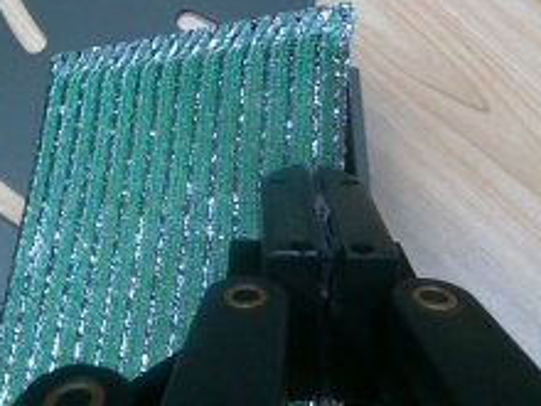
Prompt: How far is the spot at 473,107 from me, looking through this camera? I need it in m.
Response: 0.179 m.

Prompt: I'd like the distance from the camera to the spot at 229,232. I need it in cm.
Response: 12.1 cm.

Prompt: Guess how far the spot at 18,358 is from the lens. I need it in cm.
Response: 12.2 cm.

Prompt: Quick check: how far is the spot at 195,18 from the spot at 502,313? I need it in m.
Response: 0.134 m.

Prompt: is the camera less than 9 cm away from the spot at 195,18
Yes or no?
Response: No.

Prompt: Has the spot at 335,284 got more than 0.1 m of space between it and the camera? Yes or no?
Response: No.

